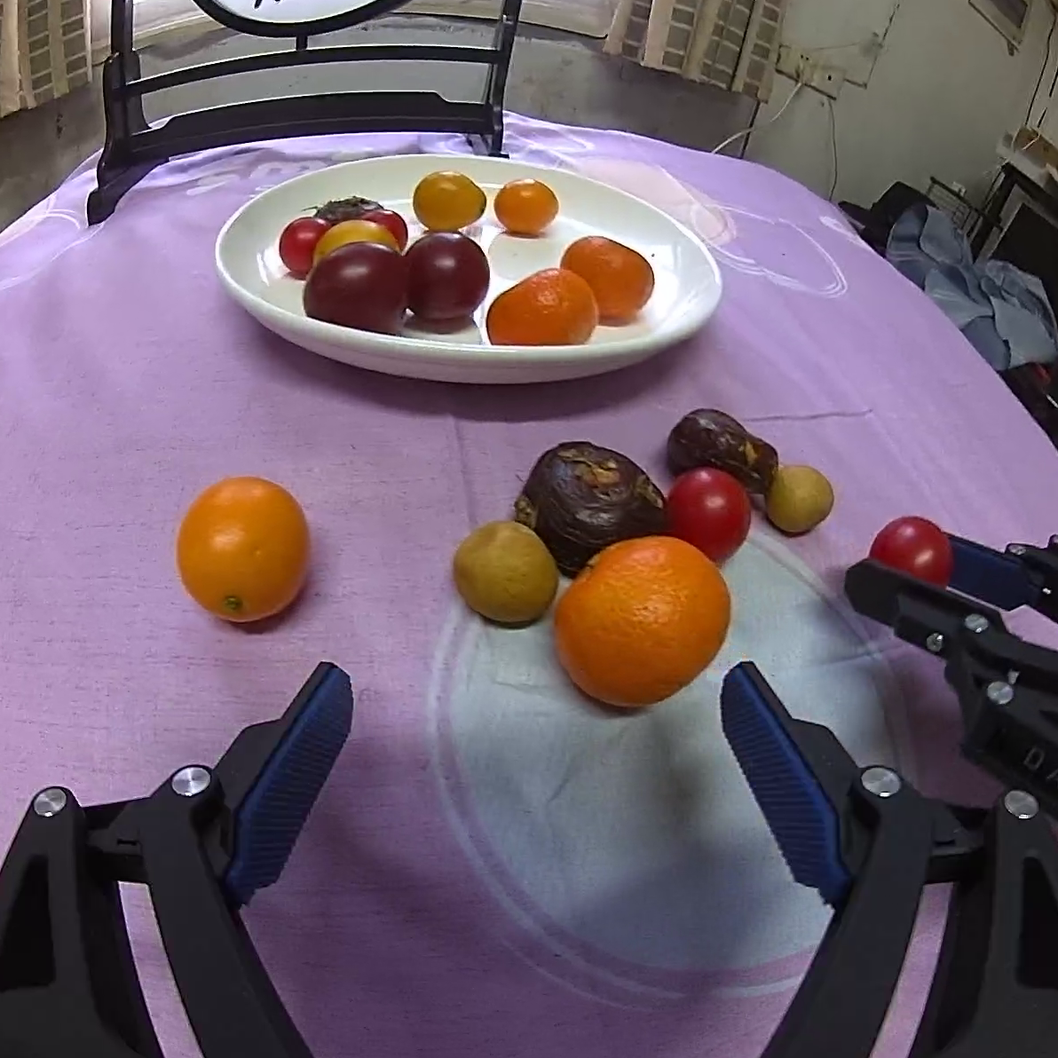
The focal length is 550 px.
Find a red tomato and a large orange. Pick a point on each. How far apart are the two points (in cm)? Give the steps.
Red tomato: at (708, 507), depth ≈ 16.1 cm
Large orange: at (550, 306), depth ≈ 18.2 cm
Difference across the image ≈ 8.6 cm
Depth difference = 18.2 − 16.1 = 2.1 cm
Distance = √(difference across the image² + depth difference²) = √(8.6² + 2.1²) = 8.9 cm
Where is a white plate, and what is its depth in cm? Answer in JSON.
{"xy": [373, 182], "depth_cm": 28.7}
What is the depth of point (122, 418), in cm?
16.6
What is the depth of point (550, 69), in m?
0.77
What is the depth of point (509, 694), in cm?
13.9
